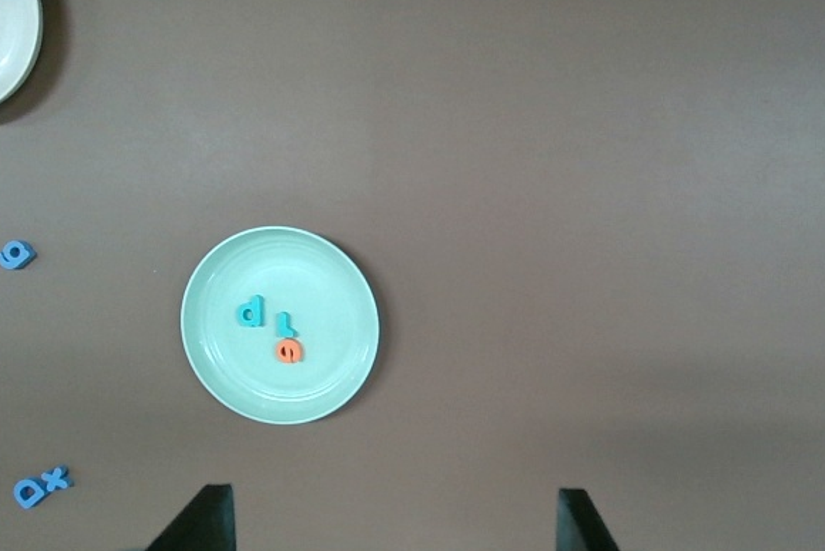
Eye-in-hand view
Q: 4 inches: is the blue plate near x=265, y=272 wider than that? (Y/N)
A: Y
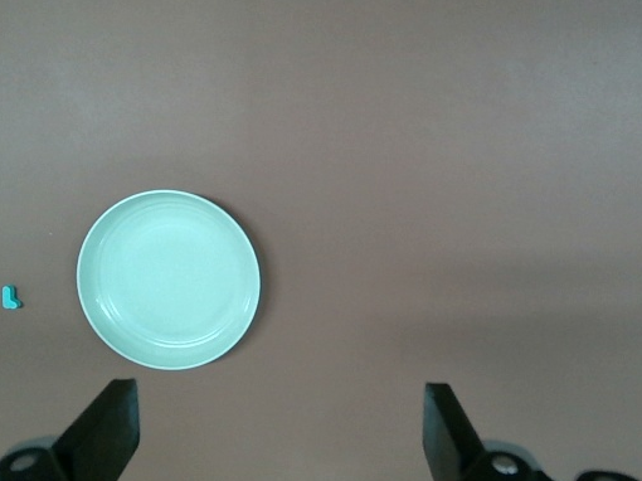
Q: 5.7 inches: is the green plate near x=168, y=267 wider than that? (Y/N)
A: Y
